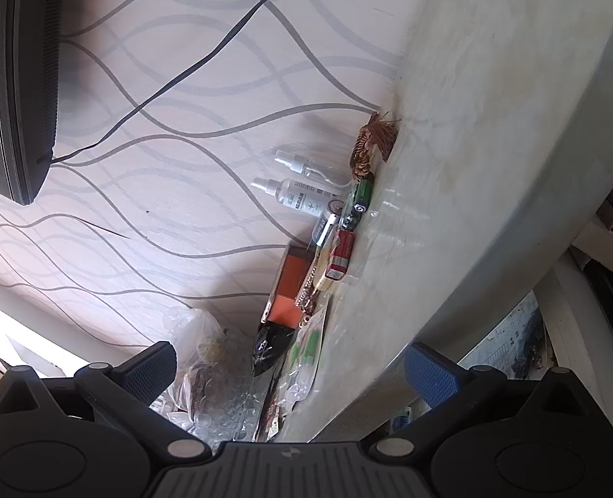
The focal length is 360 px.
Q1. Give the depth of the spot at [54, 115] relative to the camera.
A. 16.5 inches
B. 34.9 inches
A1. A

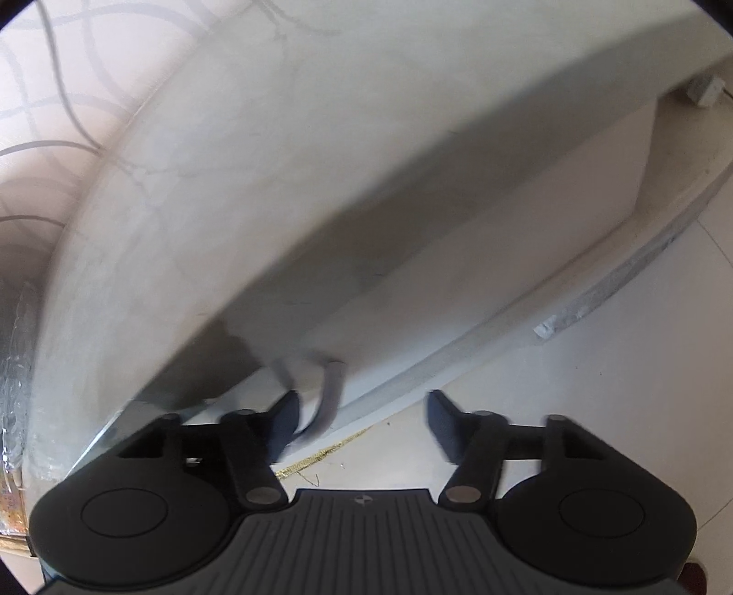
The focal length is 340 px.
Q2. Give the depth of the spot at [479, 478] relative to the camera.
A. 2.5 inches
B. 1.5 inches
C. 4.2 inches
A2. A

